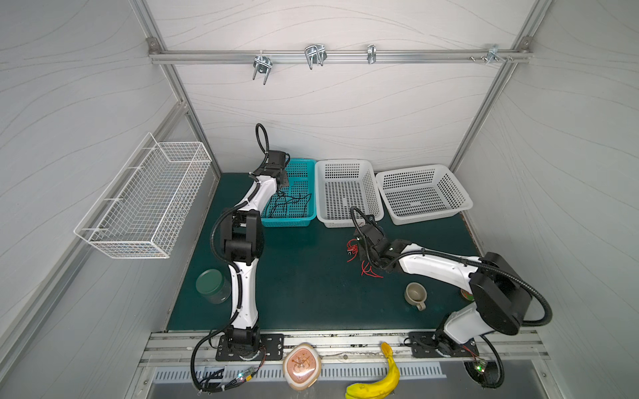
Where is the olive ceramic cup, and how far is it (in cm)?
(415, 293), 85.5 cm
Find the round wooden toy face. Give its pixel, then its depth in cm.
(302, 358), 70.8 cm
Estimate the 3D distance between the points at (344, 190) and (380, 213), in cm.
22.3
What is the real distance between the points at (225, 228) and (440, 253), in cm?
51.3
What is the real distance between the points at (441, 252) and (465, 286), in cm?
9.2
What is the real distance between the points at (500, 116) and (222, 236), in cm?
107.2
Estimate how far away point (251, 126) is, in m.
1.079
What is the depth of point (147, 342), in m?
0.761
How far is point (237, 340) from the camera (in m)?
0.654
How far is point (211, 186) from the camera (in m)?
1.220
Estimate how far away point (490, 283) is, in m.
0.450
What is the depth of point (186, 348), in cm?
76.0
